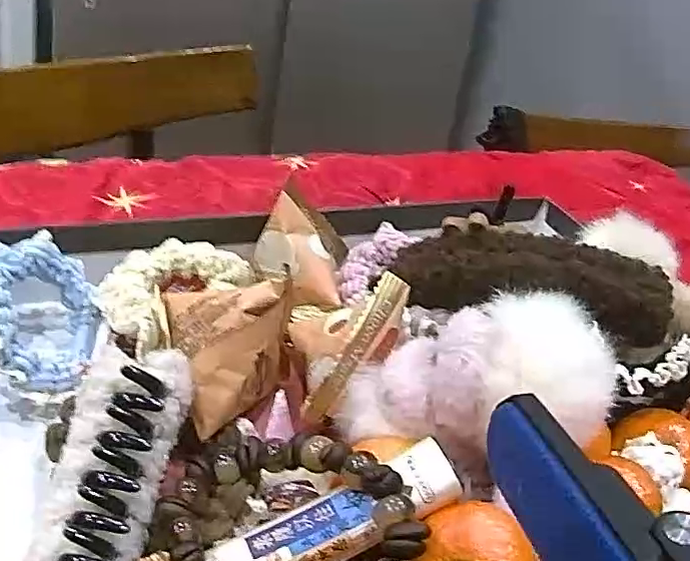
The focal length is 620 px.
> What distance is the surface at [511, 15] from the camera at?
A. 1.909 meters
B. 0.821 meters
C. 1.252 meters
C.
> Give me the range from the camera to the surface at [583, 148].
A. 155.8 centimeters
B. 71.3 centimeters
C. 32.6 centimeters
B.
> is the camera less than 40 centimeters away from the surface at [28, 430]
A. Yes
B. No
A.
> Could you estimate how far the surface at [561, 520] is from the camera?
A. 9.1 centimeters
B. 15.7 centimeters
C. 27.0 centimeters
A.
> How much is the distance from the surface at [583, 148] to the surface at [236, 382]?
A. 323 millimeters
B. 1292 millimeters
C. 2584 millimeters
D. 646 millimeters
D.
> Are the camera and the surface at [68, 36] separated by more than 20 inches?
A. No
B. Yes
B.
